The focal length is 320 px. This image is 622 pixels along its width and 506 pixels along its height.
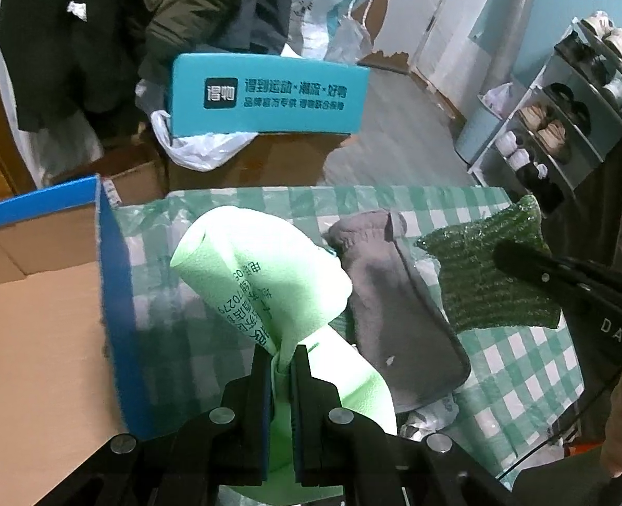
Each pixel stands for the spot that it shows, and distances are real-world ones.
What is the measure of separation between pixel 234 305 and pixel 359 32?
2.057ft

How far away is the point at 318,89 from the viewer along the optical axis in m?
0.499

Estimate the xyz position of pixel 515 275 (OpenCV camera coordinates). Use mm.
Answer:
(121, 11, 160)

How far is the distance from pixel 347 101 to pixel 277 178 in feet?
0.723

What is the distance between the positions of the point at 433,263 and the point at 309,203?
18.4 cm

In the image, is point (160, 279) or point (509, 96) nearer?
point (160, 279)

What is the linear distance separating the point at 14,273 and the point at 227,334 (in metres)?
0.238

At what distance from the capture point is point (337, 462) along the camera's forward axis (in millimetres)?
65

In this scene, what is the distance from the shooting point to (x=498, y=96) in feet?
3.554

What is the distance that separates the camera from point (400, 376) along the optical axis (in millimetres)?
270

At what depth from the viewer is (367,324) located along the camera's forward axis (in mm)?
292

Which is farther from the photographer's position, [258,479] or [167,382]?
[167,382]

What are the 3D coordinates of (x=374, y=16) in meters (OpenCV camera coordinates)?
(0.368, -1.239, 1.321)

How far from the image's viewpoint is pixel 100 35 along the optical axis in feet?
1.076

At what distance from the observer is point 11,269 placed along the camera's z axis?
0.704 ft

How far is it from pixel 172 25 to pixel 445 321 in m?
0.508

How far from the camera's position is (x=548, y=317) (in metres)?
0.147

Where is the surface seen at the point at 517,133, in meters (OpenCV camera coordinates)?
(0.829, -0.479, 1.015)

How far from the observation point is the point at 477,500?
0.155 ft

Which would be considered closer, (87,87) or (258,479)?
(258,479)

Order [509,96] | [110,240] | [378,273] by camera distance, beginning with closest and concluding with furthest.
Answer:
1. [110,240]
2. [378,273]
3. [509,96]

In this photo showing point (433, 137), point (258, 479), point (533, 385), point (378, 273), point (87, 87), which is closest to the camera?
point (258, 479)

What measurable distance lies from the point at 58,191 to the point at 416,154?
1247mm
